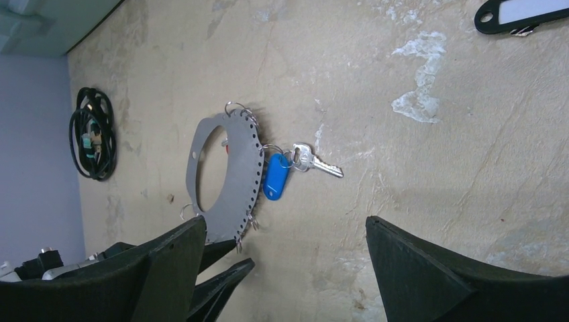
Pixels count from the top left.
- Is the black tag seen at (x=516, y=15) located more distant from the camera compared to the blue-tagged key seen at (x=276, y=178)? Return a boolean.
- false
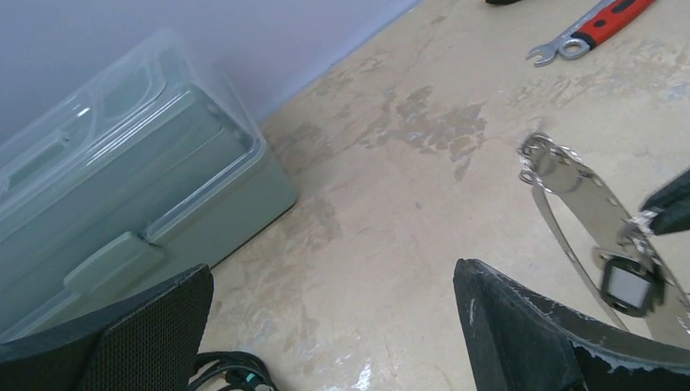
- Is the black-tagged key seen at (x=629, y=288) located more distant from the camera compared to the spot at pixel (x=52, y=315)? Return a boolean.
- false
